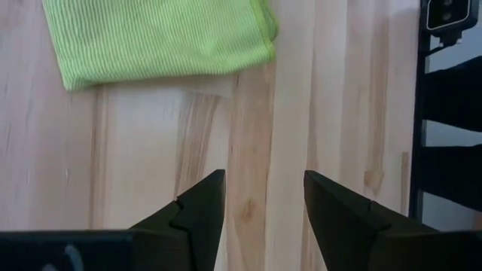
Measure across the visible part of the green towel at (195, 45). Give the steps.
Real size ≈ 14.2 cm
Opposite edges: (54, 45), (273, 45)
Apparent size = 273 − 54 = 219 px
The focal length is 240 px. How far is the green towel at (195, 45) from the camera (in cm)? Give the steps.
Distance from the camera = focal length × real size ÷ apparent size = 240 × 14.2 ÷ 219 = 15.6 cm
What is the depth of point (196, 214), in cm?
6.6
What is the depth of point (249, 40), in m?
0.178
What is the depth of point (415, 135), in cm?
33.3
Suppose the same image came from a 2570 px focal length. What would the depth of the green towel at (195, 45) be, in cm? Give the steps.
Distance from the camera = focal length × real size ÷ apparent size = 2570 × 14.2 ÷ 219 = 166.6 cm
